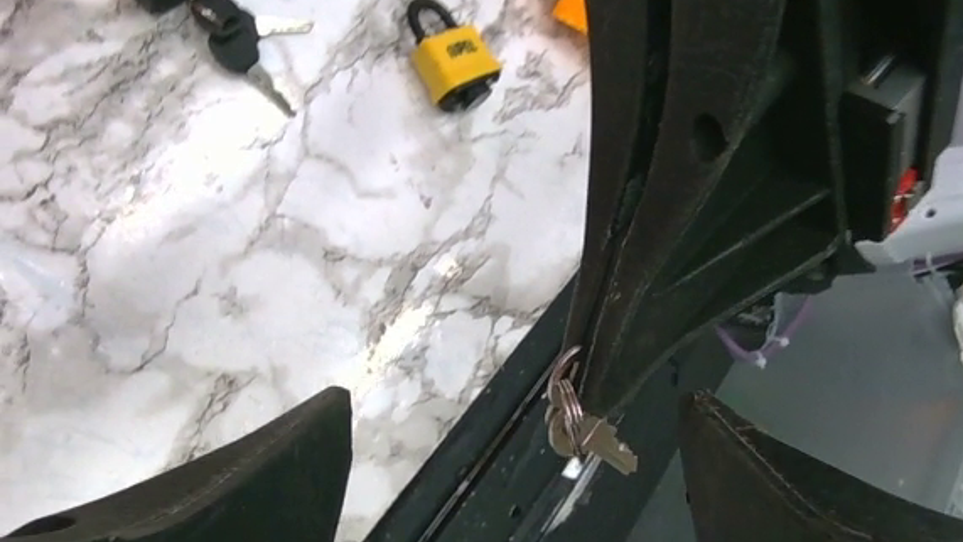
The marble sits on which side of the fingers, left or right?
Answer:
left
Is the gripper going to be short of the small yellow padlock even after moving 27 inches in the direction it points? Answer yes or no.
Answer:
no
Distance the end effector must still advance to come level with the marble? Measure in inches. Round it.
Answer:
6 inches
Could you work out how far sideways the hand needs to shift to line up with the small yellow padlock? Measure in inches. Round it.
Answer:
2 inches left
